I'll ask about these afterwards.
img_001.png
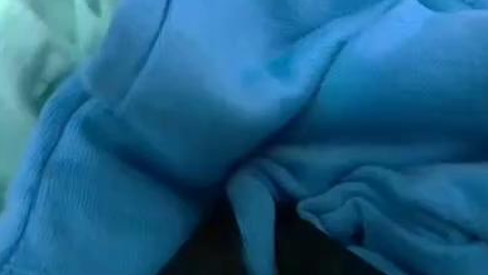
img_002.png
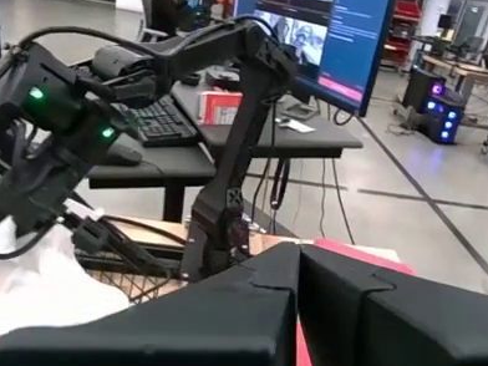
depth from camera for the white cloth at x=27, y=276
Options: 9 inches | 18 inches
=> 18 inches
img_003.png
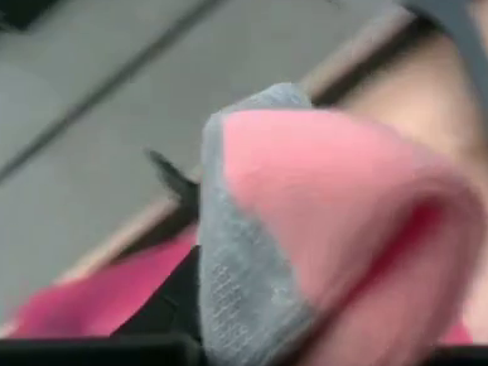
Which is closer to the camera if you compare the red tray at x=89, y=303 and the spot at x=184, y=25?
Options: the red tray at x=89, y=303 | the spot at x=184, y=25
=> the red tray at x=89, y=303
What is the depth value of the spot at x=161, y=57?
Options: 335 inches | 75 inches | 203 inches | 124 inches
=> 75 inches
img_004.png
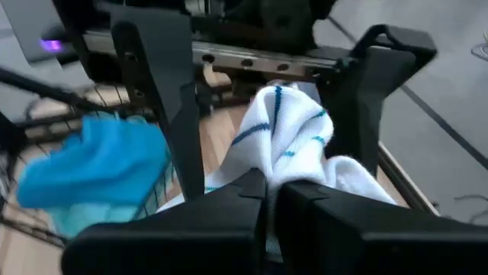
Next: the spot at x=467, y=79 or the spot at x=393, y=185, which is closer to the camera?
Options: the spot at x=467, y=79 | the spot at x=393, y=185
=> the spot at x=393, y=185
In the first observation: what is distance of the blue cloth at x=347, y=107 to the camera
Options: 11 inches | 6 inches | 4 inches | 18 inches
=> 4 inches
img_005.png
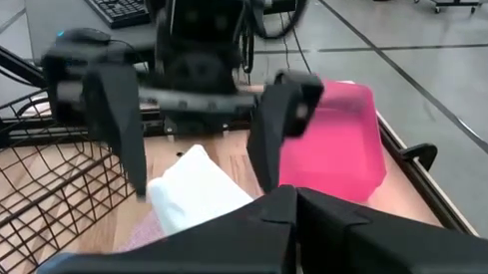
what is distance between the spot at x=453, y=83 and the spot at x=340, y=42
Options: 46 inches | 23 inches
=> 46 inches
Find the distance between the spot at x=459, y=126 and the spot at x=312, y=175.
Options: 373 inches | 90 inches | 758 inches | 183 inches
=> 90 inches
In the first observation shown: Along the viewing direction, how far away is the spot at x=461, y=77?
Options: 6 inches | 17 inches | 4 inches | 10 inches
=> 4 inches
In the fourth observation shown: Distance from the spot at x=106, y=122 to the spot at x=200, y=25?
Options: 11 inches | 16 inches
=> 16 inches
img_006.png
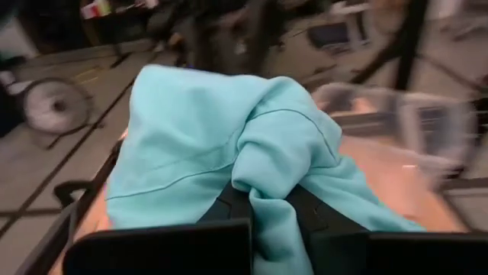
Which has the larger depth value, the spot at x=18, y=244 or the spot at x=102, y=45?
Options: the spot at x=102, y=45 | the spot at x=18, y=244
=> the spot at x=102, y=45
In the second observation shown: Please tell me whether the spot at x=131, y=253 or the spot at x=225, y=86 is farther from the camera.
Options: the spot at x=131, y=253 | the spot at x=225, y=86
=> the spot at x=225, y=86
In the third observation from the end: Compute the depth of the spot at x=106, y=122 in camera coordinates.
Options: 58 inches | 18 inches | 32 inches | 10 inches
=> 18 inches
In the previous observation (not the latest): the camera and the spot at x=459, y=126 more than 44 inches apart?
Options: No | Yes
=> Yes
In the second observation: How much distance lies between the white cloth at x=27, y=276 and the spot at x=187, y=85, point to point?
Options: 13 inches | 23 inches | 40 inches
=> 40 inches
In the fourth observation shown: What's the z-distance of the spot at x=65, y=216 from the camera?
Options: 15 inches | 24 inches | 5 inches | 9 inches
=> 15 inches
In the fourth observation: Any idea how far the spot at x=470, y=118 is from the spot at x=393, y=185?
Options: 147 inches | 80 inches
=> 80 inches
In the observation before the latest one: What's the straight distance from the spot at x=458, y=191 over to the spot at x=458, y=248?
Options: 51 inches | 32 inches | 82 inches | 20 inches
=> 82 inches
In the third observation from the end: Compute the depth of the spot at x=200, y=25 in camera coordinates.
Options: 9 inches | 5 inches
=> 5 inches
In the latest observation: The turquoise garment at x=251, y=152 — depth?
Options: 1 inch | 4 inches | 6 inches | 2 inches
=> 4 inches
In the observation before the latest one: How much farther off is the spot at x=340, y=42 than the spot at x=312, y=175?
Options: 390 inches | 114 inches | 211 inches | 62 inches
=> 114 inches
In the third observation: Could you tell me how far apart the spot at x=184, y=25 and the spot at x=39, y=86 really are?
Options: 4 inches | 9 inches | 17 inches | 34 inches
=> 34 inches
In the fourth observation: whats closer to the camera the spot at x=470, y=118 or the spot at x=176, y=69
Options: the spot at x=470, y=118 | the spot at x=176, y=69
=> the spot at x=176, y=69
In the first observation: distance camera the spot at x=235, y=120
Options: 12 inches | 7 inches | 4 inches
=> 4 inches
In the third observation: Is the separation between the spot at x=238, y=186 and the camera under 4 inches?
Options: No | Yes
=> Yes
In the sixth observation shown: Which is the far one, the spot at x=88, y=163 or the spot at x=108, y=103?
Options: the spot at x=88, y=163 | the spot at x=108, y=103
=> the spot at x=108, y=103
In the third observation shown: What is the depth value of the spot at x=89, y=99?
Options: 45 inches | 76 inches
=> 76 inches
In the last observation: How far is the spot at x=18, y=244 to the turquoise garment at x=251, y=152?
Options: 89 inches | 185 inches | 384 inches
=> 89 inches
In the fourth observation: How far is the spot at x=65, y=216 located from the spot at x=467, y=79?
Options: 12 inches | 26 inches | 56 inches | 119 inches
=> 119 inches
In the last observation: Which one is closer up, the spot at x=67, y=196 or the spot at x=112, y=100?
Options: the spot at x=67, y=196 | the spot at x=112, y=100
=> the spot at x=67, y=196
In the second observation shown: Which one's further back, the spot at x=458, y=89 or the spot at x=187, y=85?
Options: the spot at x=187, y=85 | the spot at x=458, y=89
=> the spot at x=458, y=89
